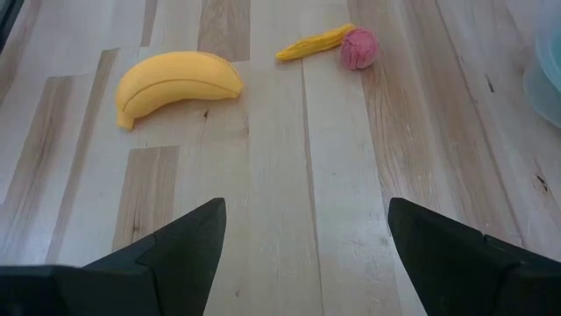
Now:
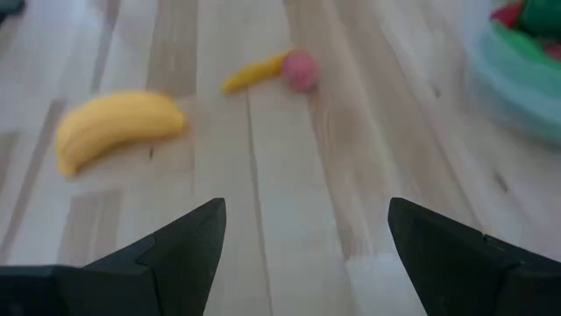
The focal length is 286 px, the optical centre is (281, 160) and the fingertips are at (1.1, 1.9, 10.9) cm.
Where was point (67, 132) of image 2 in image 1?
[127, 86]
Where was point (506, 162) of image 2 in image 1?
[550, 162]
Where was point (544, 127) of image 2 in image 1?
out of view
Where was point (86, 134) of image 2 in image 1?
[145, 90]
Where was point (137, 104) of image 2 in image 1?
[196, 65]
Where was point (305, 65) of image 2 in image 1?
[367, 45]
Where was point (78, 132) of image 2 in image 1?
[137, 87]
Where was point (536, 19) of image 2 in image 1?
out of view
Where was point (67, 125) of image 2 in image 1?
[126, 79]
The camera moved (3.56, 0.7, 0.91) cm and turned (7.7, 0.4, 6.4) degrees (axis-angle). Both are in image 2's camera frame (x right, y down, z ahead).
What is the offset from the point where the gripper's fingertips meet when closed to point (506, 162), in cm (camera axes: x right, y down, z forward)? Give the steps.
In image 1: (550, 162)
Lens distortion: small
Without the rotation = (550, 162) rotated by (-7.7, -0.4, -6.4) degrees = (548, 171)
Disparity in x = 548 - 506 = 42 px
Pixels from centre = 548 - 281 = 267 px
Depth = (focal length * move right - pixels from centre * move ahead) / disparity = (286 * 3.56 - 267 * 0.91) / 42 = (1018.16 - 242.97) / 42 = 775.19 / 42 = 18.5 cm
Right of the camera ~ 14.7 cm
Down from the camera ~ 0.2 cm
Offset = (right, down, depth) - fingertips = (14.7, 0.2, 18.5) - (1.1, 1.9, 10.9) = (13.6, -1.7, 7.6) cm
Would closing now pinch that exact spot? no
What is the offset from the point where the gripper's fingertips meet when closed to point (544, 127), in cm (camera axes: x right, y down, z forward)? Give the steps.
In image 1: out of view, so can't triangulate
Depth ~ 17.3 cm
Right of the camera ~ 16.1 cm
Down from the camera ~ -2.0 cm
Offset = (right, down, depth) - fingertips = (16.1, -2.0, 17.3) - (1.1, 1.9, 10.9) = (15.0, -3.9, 6.4) cm
Would closing now pinch that exact spot? no
